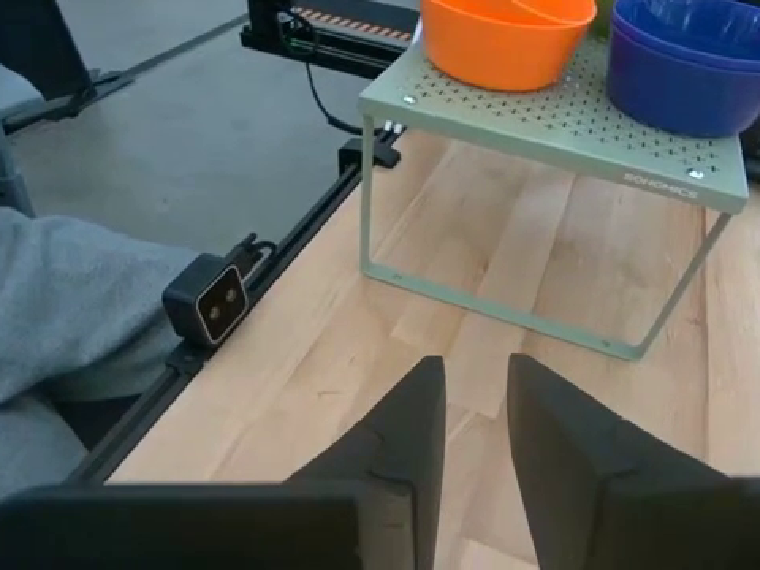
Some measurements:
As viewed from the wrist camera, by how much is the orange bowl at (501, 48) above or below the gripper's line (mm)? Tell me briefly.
Offset is 84 millimeters up.
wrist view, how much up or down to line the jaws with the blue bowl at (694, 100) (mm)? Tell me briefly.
The blue bowl at (694, 100) is 55 millimeters up.
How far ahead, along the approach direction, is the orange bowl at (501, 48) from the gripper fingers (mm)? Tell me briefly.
249 millimeters from the fingertips.
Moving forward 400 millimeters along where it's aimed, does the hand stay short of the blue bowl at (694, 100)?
no
